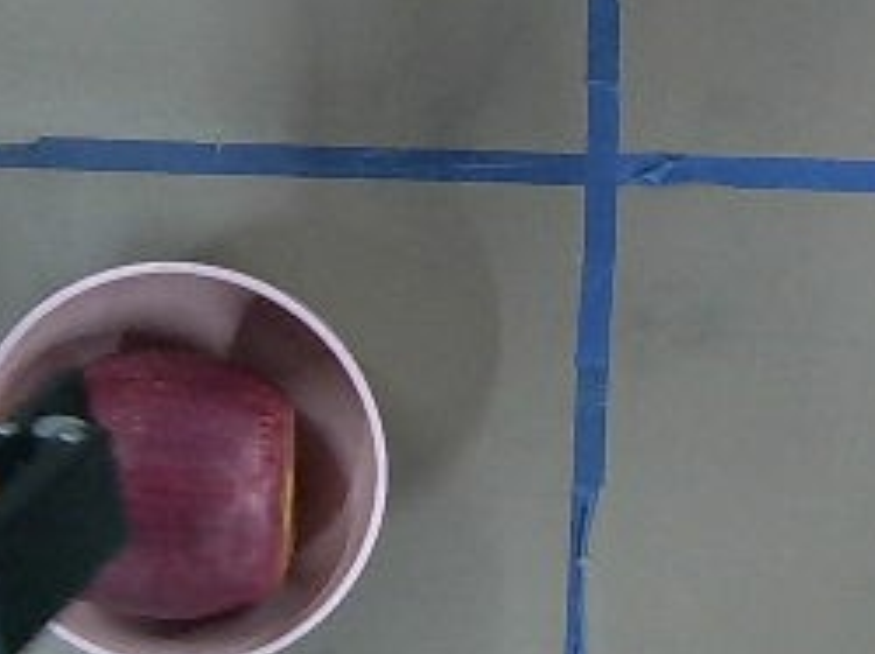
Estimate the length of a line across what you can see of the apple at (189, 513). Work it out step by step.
Physical span ≈ 7.8 cm
Endpoints: (189, 351), (189, 620)
Apparent span = 620 - 351 = 269 px
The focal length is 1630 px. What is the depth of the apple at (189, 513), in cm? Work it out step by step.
Depth = focal length · physical span / apparent span = 1630 · 7.8 / 269 = 47.3 cm
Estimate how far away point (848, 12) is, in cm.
49.4
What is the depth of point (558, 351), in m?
0.51
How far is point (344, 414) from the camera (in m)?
0.50
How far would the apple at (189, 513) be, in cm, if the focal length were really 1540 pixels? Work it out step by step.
Depth = focal length · physical span / apparent span = 1540 · 7.8 / 269 = 44.7 cm
